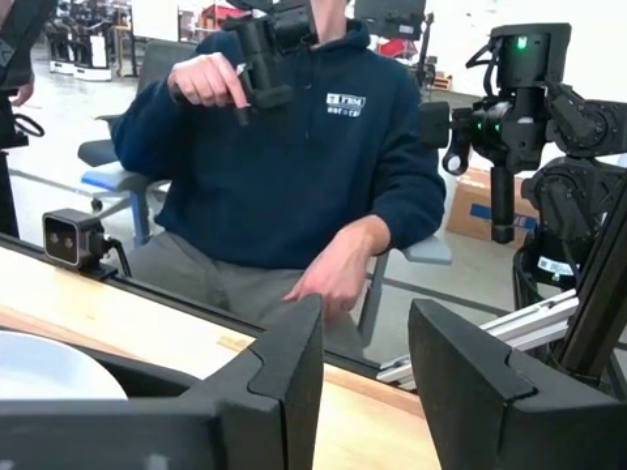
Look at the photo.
farther from camera: pixel x=469, y=422 than pixel x=265, y=141?
no
Does pixel x=295, y=35 appear closer to the camera than pixel x=331, y=35 in this picture?
yes
Give me the direct distance from pixel x=165, y=242 to pixel x=331, y=35.
about 50.8 centimetres
What's the z-distance of pixel x=443, y=413 from the camera?
about 8.0 centimetres
Depth check: which is nearer the camera, pixel x=165, y=242 or pixel x=256, y=80?
pixel x=256, y=80
Estimate, in the real 3D scene, the distance from pixel x=469, y=422 to pixel x=443, y=413.
about 1.1 centimetres
Straight-line distance, pixel x=295, y=35 to pixel x=256, y=80?
about 7.0 centimetres
